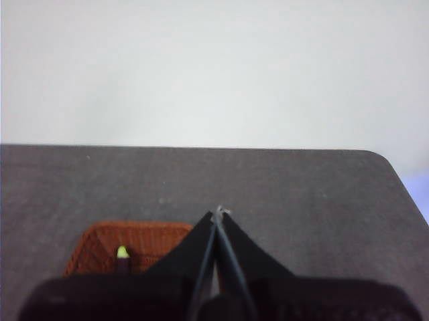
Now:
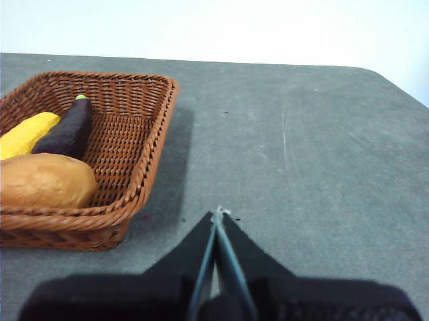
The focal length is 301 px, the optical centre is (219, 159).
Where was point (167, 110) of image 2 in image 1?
hidden
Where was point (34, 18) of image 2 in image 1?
[77, 120]
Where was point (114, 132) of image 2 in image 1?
hidden
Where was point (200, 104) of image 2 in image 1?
hidden
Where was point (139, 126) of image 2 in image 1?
hidden
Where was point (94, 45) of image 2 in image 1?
[129, 138]
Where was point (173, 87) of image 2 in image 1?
hidden
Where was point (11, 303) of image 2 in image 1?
out of view
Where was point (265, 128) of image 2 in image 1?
hidden
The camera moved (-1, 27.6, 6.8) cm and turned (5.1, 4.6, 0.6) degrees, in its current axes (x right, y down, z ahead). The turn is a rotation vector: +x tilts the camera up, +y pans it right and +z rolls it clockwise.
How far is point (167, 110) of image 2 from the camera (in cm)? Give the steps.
In image 1: hidden, so can't triangulate
Depth: about 33.9 cm
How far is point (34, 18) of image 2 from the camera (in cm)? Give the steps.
In image 1: (77, 120)
Lens distortion: small
Without the rotation = (77, 120) rotated by (-5.1, -4.6, -0.6) degrees = (47, 148)
Disparity in y = 148 - 18 = 130 px
Pixels from centre = 148 - 159 = -11 px
Depth = (focal length * move down - pixels from centre * move ahead) / disparity = (301 * 27.6 - (-11) * 6.8) / 130 = (8307.6 - (-74.8)) / 130 = 8382.4 / 130 = 64.5 cm
